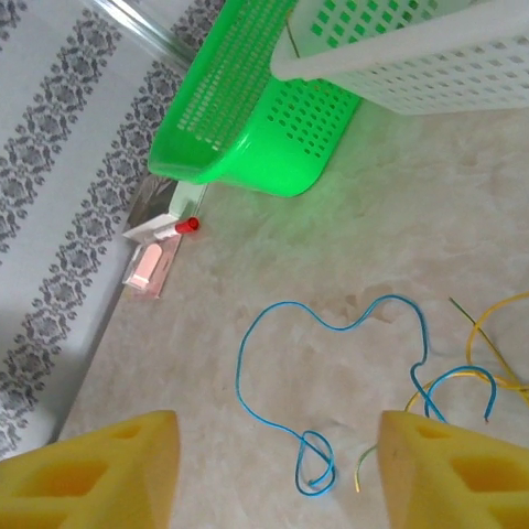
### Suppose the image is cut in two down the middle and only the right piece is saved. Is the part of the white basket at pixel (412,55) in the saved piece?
yes

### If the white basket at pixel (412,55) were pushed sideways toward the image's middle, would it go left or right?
left

